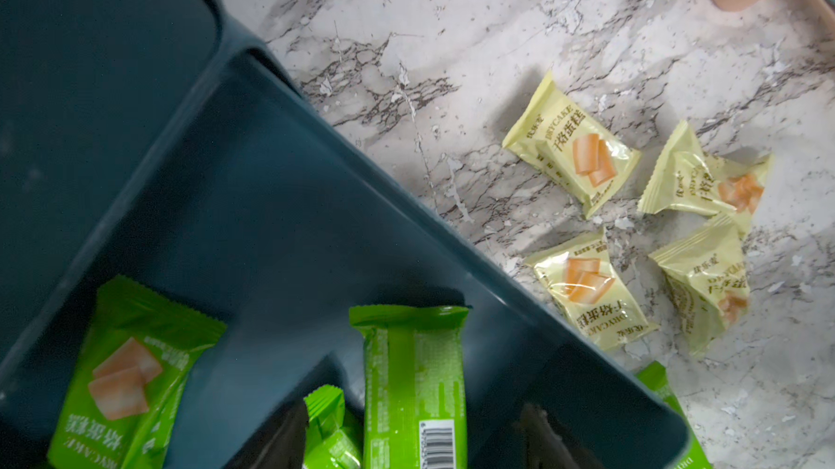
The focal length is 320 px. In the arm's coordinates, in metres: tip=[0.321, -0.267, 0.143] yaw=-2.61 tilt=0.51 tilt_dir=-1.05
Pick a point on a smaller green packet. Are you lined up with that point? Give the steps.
Smaller green packet: pixel (330, 446)
Spot straight below the gripper: (412, 361)
Offset right in the image ≈ -0.038 m
Offset up in the image ≈ -0.037 m
Image right, in the arm's axes = (cos(yaw), sin(yaw)) = (cos(-2.61), sin(-2.61)) = (-0.862, -0.507)
Image up, in the arm's axes = (-sin(yaw), cos(yaw)) = (0.507, -0.862)
Move = offset right * image right + offset up * image up = -0.038 * (-0.862, -0.507) + (-0.037) * (0.507, -0.862) = (0.014, 0.051) m
Target = tip + move = (0.321, -0.267) + (0.014, 0.051) = (0.335, -0.216) m
Distance to move = sqrt(0.014^2 + 0.051^2) = 0.053 m
Lined up (within 0.02 m)? 0.053 >= 0.02, so no
